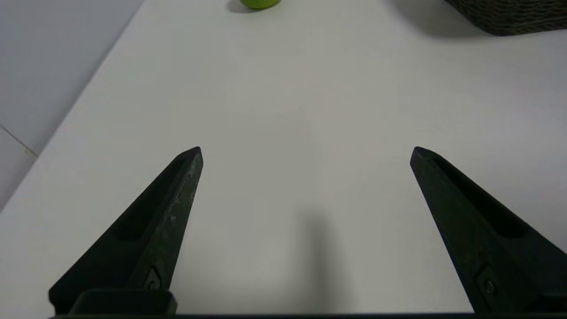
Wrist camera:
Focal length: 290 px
Please report the distance between the lens and point (502, 62). In centimeters, please. Digits only.
=> 30.1
What distance separates point (75, 14) from point (349, 192)? In centimeters, please. Digits only.
=> 39.1
Quick one: point (126, 44) or point (349, 192), which is farther out from the camera?
=> point (126, 44)
From this vantage point, how far off is point (75, 14)? In centimeters, please. Digits only.
=> 35.0
distance from point (502, 62) to point (126, 44)? In centimeters, please. Digits only.
=> 47.5
What's the depth of point (315, 91) in this frame? In centimeters, please. Digits only.
=> 30.0
How far from point (49, 193) is point (538, 83)? In centimeters, please. Digits only.
=> 46.7
